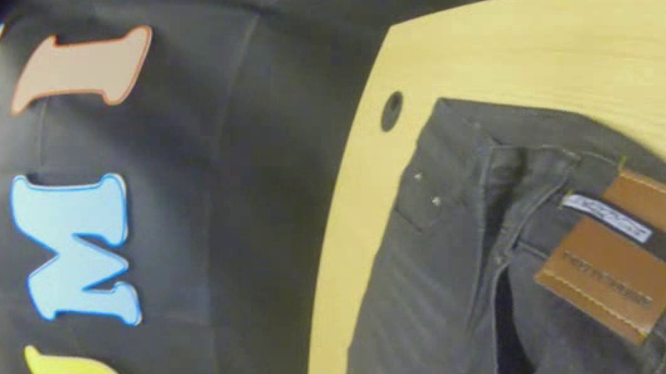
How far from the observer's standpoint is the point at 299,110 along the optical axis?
2.363 ft

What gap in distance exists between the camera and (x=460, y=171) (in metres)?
0.29

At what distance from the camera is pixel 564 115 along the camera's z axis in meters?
0.21

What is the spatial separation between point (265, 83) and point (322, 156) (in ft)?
0.63

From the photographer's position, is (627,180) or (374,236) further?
(374,236)

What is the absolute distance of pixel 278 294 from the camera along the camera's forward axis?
785 millimetres

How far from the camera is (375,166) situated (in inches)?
19.35

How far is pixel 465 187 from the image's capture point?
272mm

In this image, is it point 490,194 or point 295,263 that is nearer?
point 490,194

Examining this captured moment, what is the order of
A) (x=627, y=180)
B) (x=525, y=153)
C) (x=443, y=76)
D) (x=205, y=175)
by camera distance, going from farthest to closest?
(x=205, y=175), (x=443, y=76), (x=525, y=153), (x=627, y=180)

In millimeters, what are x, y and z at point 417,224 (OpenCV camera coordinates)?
(71, 36, 330)

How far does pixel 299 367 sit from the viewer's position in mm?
828

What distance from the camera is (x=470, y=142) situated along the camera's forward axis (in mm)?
285

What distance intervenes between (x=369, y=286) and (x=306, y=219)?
0.38m

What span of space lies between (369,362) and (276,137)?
18.95 inches

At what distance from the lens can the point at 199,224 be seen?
721 millimetres

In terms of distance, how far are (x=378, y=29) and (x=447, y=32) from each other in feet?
1.04

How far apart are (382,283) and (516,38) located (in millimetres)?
277

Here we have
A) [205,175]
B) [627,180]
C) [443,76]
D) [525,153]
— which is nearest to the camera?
[627,180]

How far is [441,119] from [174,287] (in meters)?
0.63

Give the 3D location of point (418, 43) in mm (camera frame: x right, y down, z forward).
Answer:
(87, -210, 484)

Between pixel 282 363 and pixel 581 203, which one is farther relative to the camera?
pixel 282 363

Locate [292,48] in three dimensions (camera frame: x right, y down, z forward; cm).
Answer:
(-9.7, -27.9, 68.9)
